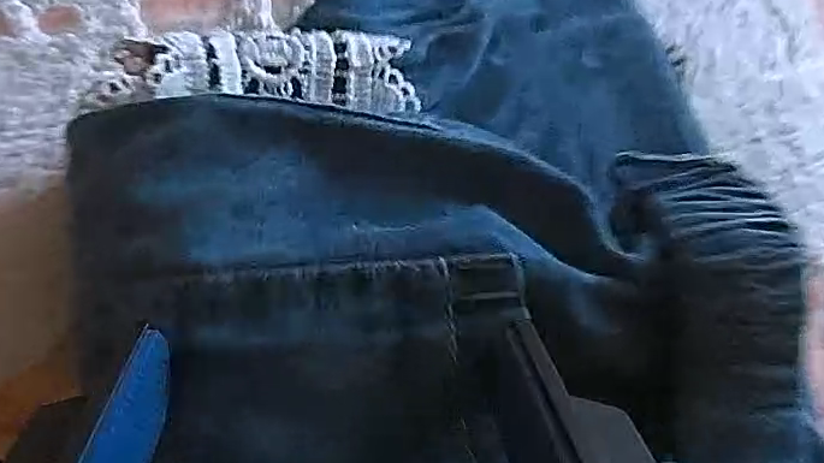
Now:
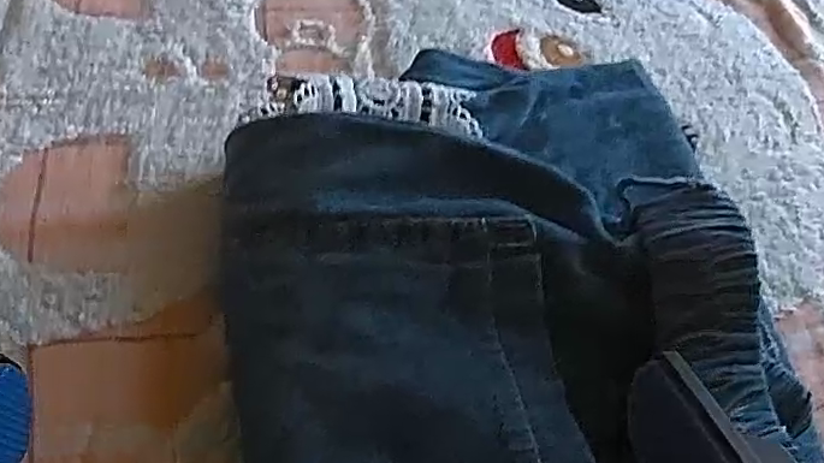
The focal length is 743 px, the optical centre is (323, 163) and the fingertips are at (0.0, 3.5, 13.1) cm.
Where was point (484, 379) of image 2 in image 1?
out of view
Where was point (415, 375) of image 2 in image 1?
out of view
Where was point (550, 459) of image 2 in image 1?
out of view
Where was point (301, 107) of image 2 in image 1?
[160, 90]
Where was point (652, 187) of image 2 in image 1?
[656, 165]
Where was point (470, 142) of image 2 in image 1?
[408, 125]
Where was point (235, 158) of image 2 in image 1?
[80, 162]
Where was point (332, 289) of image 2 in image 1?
[224, 386]
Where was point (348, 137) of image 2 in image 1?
[232, 133]
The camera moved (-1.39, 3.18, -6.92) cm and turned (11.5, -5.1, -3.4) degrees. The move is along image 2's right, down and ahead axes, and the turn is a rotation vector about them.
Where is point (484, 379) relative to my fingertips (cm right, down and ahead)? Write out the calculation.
Same point in image 1: out of view, so can't triangulate
Estimated depth ≈ 17.1 cm
Right of the camera ≈ 3.9 cm
Down from the camera ≈ 5.2 cm
Offset = (right, down, depth) − fingertips = (3.9, 5.2, 17.1) − (0.0, 3.5, 13.1) = (3.9, 1.7, 4.0) cm
Between the fingers? no
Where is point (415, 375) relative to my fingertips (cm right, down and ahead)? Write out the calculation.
Same point in image 1: out of view, so can't triangulate
Estimated depth ≈ 17.1 cm
Right of the camera = (x − centre x) × depth ÷ focal length = (415 − 323) × 17.1 ÷ 743 = 2.1 cm
Down from the camera = (y − centre y) × depth ÷ focal length = (375 − 163) × 17.1 ÷ 743 = 4.9 cm
Offset = (right, down, depth) − fingertips = (2.1, 4.9, 17.1) − (0.0, 3.5, 13.1) = (2.1, 1.4, 4.0) cm
Between the fingers? no
